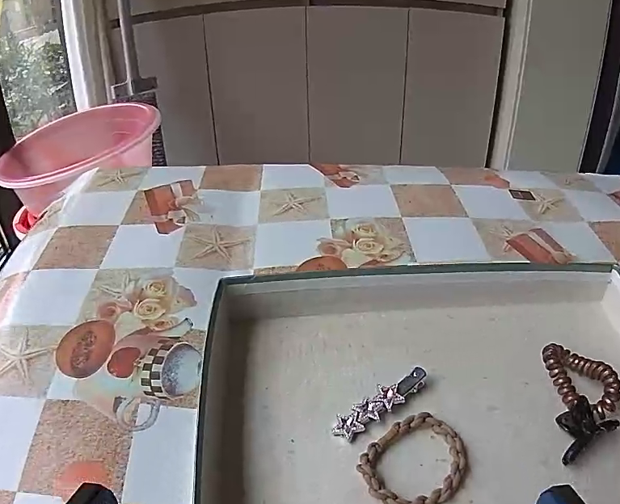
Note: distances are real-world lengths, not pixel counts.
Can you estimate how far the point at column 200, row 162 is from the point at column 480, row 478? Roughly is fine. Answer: Roughly 1.5 m in a straight line.
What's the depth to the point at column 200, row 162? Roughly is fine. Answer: Its depth is about 1.6 m.
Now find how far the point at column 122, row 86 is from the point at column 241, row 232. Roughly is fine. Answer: Approximately 1.1 m.
